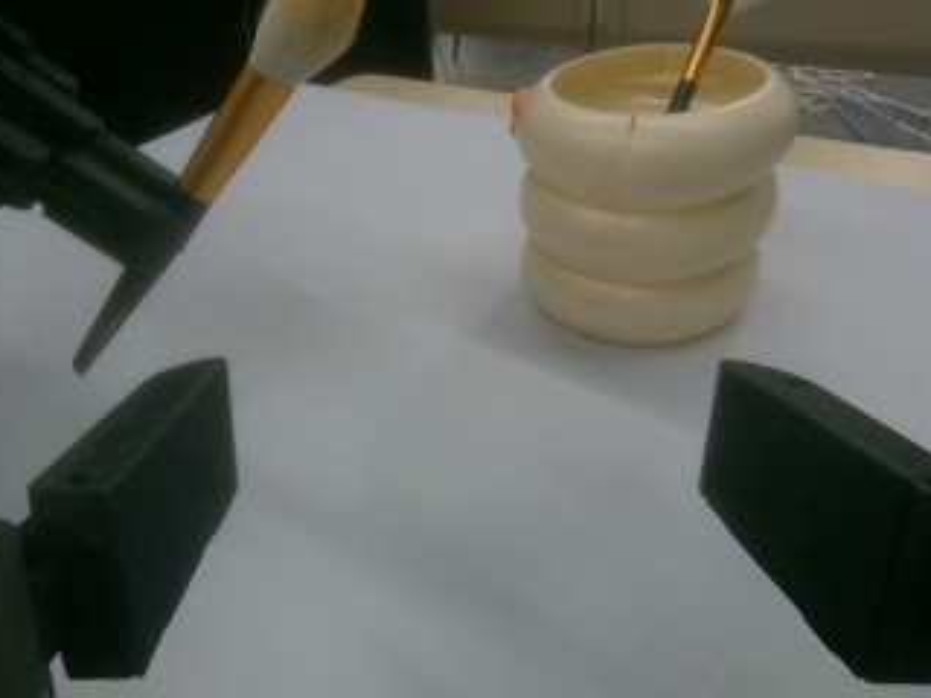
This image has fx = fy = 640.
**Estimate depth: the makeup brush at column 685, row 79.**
Approx. 256 mm

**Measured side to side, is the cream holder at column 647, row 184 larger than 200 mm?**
Nope

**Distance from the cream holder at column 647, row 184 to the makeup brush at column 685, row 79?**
Approx. 70 mm

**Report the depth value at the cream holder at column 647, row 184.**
Approx. 220 mm

